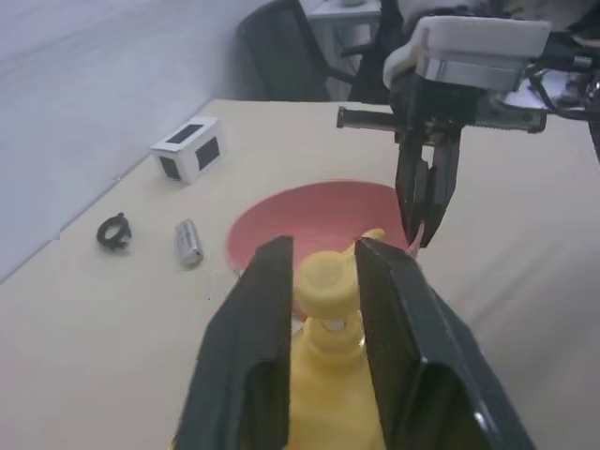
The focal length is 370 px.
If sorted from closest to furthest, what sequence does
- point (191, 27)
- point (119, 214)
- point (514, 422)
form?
point (514, 422)
point (119, 214)
point (191, 27)

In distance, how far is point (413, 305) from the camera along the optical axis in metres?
0.065

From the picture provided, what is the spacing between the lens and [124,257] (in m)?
0.512

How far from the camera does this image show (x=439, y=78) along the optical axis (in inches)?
6.84

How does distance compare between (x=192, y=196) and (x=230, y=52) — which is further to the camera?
(x=230, y=52)

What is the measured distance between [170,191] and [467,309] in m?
0.501

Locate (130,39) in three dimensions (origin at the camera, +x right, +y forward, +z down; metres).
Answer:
(-0.316, 0.682, -0.349)

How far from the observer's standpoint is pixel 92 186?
646 millimetres

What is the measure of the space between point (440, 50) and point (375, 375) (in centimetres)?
14.9

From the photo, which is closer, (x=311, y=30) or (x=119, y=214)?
(x=119, y=214)

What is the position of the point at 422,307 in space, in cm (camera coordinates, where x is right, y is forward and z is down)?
(2.1, 6.4, 1.4)

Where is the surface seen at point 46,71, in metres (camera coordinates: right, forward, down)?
(-0.393, 0.566, -0.240)

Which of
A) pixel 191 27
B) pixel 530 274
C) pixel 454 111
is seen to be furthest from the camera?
pixel 191 27

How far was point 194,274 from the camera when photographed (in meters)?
0.456

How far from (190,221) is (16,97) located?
0.319 m

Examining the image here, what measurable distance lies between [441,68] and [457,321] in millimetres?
144

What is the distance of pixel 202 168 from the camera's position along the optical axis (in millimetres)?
643

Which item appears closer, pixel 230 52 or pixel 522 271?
pixel 522 271

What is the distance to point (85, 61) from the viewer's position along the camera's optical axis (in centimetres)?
61.5

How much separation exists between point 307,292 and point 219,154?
2.011ft

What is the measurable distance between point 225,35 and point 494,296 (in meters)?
0.821

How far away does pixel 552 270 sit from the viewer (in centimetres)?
38.6

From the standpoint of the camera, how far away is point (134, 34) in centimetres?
68.6
